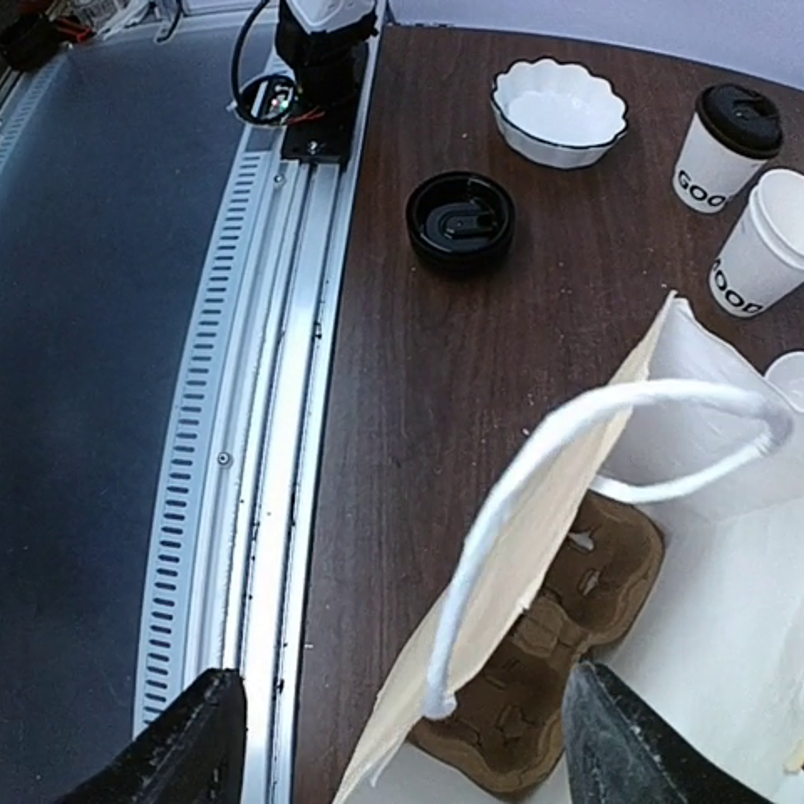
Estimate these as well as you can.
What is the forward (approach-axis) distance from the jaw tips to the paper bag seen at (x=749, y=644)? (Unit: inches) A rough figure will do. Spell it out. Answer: Three inches
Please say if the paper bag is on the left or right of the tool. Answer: Right
